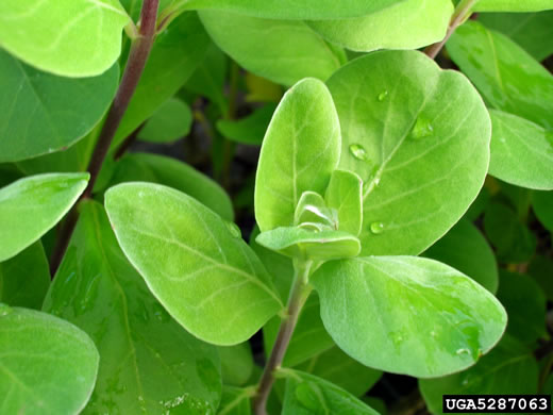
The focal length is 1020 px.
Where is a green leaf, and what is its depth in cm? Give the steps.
Pixel: (130, 329)
Edges: (72, 235), (185, 412)
Apparent span = sqrt((185 - 72)^2 + (412 - 235)^2) = 210 px
Real span: about 5.8 cm
Depth = focal length * real span / apparent span = 1020 * 5.8 / 210 = 28.2 cm
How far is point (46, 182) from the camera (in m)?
0.241
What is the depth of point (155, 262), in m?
0.245
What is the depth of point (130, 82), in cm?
29.4
